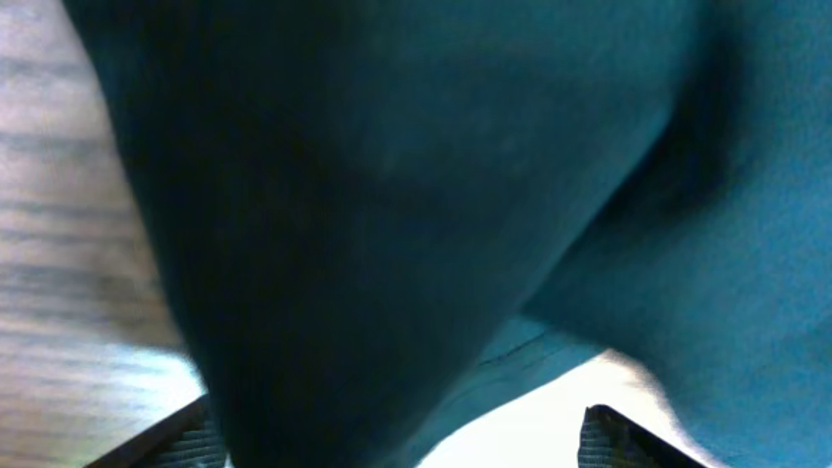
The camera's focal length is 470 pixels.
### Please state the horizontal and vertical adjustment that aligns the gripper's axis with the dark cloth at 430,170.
right by 0.01 m; up by 0.05 m

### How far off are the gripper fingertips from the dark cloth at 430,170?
0.05 m

